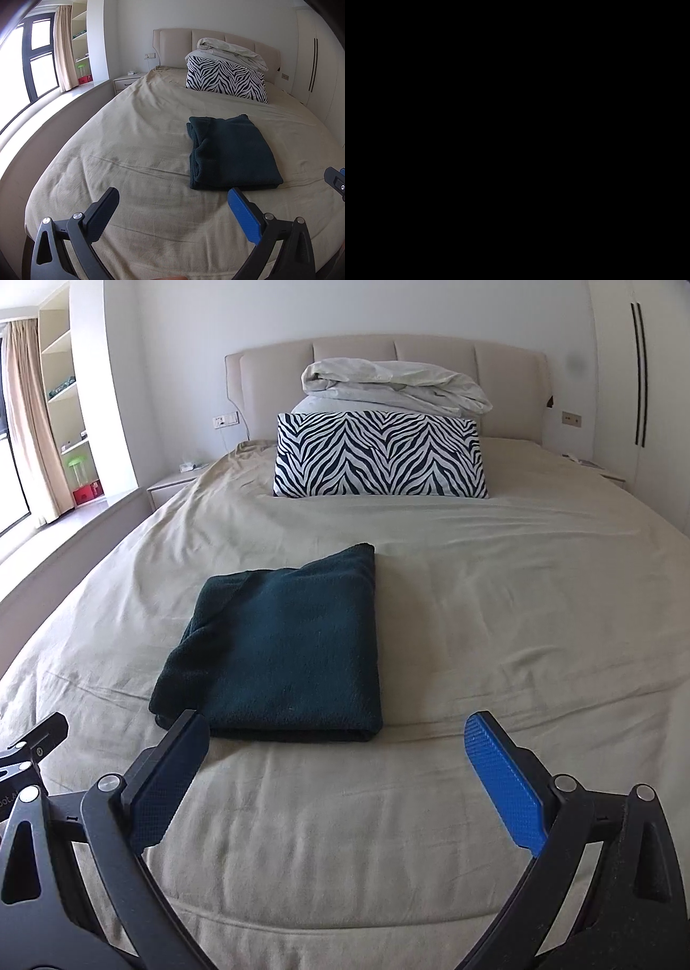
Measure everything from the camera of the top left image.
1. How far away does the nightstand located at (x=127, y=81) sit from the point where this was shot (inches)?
That's 63.1 inches.
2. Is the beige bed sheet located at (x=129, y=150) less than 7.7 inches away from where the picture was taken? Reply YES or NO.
NO
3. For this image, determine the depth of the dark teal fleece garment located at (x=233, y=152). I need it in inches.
Close to 11.7 inches.
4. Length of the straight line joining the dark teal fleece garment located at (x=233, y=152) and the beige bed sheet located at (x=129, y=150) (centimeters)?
Around 27.0 centimeters.
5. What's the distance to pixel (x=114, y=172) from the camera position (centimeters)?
Close to 29.5 centimeters.
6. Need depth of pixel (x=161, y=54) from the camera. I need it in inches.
Depth: 61.9 inches.
